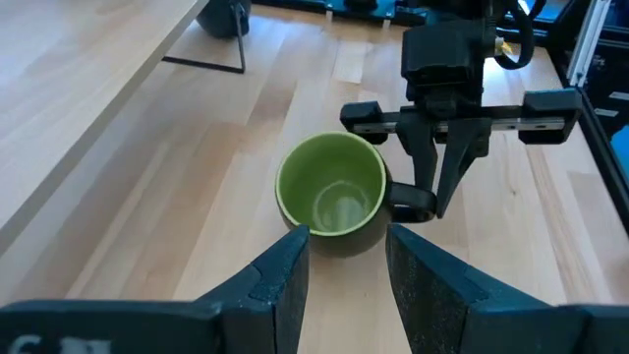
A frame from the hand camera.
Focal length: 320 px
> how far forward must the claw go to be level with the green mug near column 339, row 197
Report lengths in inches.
6.4 in forward.
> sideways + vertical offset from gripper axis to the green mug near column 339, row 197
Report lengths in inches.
0.3 in right and 2.1 in down.
